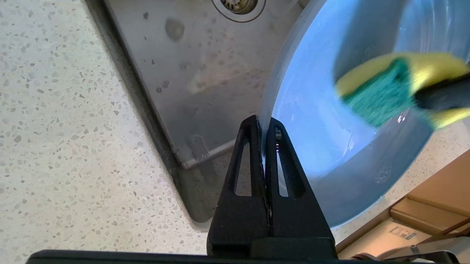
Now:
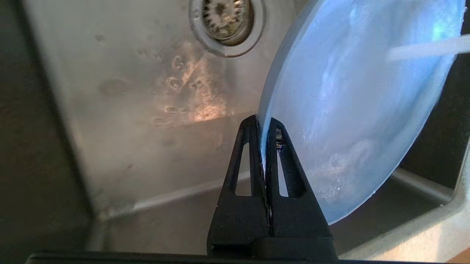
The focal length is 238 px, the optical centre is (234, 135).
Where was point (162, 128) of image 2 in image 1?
[207, 87]
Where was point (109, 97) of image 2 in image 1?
[165, 69]
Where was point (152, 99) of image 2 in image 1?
[195, 65]
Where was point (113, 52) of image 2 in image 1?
[161, 36]
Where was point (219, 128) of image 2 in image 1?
[250, 79]
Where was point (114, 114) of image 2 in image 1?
[171, 82]
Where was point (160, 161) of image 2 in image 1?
[212, 114]
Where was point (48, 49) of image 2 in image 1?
[123, 39]
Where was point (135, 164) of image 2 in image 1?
[194, 120]
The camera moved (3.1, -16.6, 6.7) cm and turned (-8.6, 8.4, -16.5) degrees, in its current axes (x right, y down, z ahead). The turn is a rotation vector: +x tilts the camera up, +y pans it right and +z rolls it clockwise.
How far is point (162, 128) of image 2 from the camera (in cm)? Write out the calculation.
In image 1: (207, 87)
Lens distortion: small
Without the rotation = (207, 87) rotated by (8.6, -8.4, 16.5) degrees = (191, 36)
Shift in y = 36 - 128 = -92 px
Pixels from centre = 36 - 135 = -99 px
Depth = (focal length * move down - pixels from centre * move ahead) / shift = (238 * (-16.6) - (-99) * 6.7) / (-92) = (-3950.8 - (-663.3)) / (-92) = -3287.5 / (-92) = 35.7 cm
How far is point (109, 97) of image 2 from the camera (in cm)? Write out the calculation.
In image 1: (165, 69)
Lens distortion: small
Without the rotation = (165, 69) rotated by (8.6, -8.4, 16.5) degrees = (150, 0)
Shift in y = 0 - 97 = -97 px
Pixels from centre = 0 - 135 = -135 px
Depth = (focal length * move down - pixels from centre * move ahead) / shift = (238 * (-16.6) - (-135) * 6.7) / (-97) = (-3950.8 - (-904.5)) / (-97) = -3046.3 / (-97) = 31.4 cm
